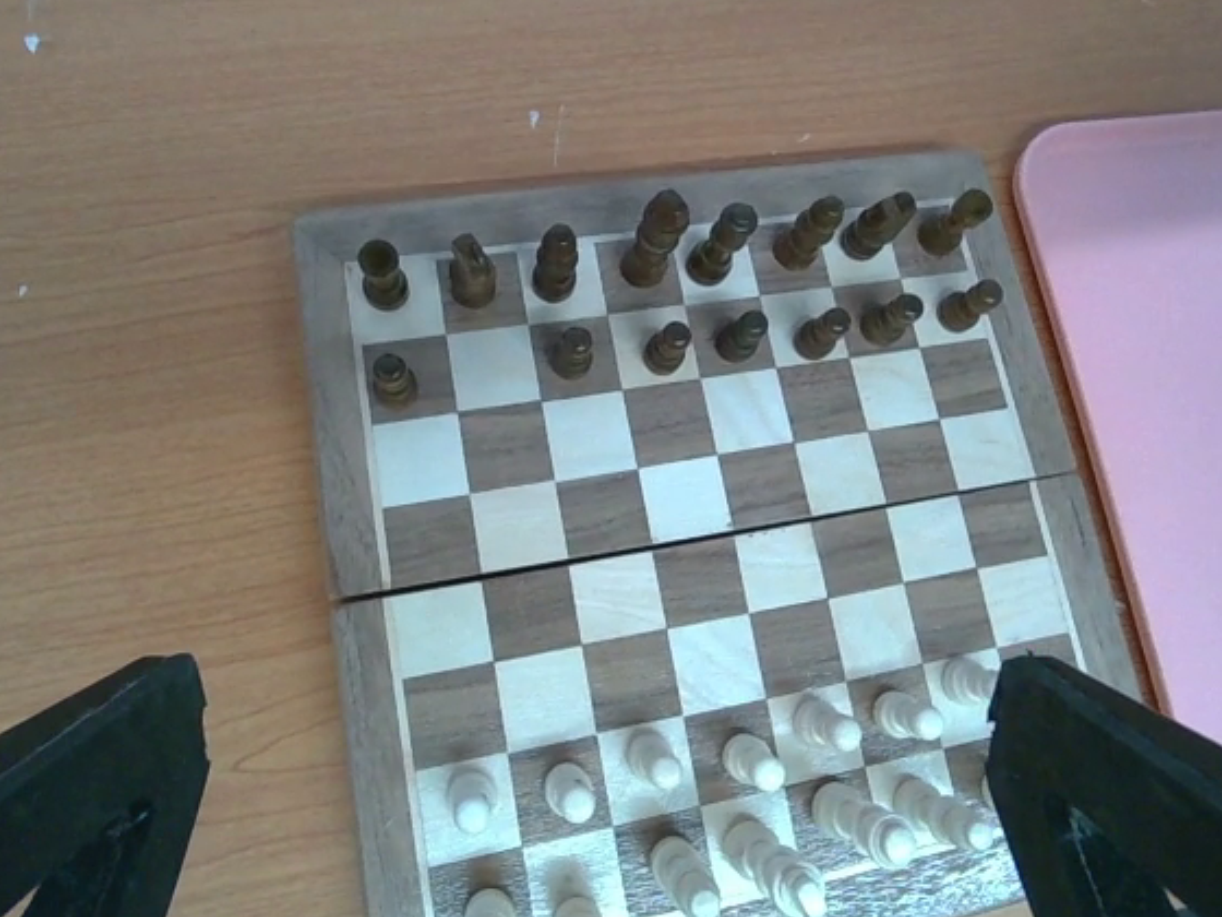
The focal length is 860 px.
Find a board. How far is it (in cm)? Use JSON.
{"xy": [592, 557], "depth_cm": 30.4}
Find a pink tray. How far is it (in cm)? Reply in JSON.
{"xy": [1159, 223], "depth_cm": 39.5}
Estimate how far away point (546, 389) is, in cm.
31.5
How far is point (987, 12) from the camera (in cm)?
41.3
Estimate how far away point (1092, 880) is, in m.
0.08
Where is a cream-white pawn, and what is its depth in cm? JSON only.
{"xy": [845, 813], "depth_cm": 27.7}
